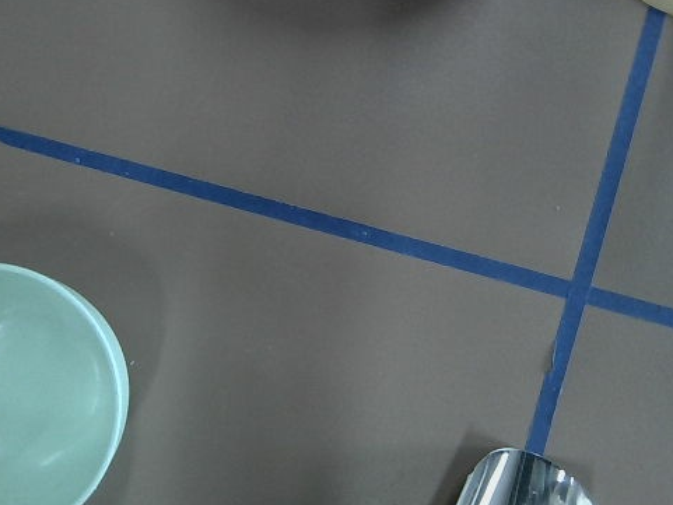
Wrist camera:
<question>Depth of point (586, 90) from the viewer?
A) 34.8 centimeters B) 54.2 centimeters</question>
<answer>A</answer>
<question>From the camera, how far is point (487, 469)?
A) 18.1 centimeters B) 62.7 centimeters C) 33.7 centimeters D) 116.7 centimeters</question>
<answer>C</answer>
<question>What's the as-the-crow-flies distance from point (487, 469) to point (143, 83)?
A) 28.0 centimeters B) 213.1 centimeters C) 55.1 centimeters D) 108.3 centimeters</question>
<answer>A</answer>
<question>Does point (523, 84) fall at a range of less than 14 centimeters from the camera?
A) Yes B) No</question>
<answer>B</answer>
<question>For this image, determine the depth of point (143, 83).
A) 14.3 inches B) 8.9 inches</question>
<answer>A</answer>
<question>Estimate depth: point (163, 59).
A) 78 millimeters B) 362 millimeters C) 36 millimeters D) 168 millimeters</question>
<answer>B</answer>
